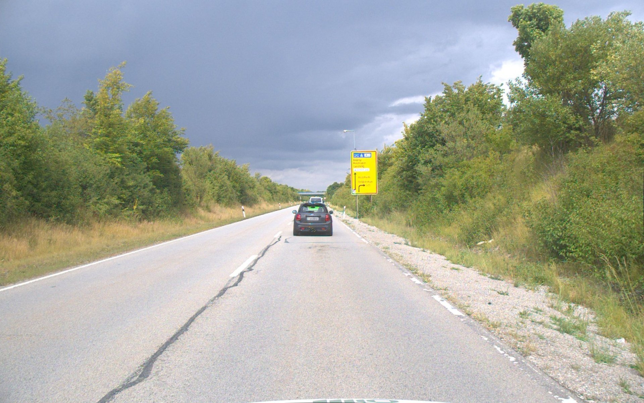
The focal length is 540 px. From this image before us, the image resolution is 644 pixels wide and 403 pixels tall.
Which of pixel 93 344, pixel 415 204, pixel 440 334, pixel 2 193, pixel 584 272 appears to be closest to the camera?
pixel 93 344

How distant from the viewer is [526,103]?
2052 centimetres

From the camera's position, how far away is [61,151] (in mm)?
24653

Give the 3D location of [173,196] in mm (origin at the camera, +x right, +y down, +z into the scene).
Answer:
(-10495, -104, 37041)

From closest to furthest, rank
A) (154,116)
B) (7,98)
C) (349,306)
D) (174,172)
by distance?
(349,306), (7,98), (154,116), (174,172)

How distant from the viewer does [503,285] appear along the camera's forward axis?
11091 millimetres

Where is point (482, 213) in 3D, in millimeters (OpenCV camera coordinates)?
(6236, 571, 21826)

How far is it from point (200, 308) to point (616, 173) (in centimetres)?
1187

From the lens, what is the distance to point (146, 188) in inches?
1218

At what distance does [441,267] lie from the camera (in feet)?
43.1

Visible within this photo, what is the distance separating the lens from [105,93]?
27.7m

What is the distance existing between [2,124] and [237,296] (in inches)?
526

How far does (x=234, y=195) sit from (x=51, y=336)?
6195 centimetres

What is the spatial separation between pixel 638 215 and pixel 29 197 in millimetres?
18857

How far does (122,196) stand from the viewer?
27.7 metres

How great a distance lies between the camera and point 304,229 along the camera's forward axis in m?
22.6

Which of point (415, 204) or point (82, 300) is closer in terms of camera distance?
point (82, 300)

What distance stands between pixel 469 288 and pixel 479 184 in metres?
15.1

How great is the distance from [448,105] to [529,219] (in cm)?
2168

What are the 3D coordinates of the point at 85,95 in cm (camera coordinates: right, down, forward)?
(-1452, -585, 3250)

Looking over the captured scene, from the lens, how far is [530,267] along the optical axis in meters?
12.6

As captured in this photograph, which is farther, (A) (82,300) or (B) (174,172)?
(B) (174,172)

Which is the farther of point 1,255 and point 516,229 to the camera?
point 516,229
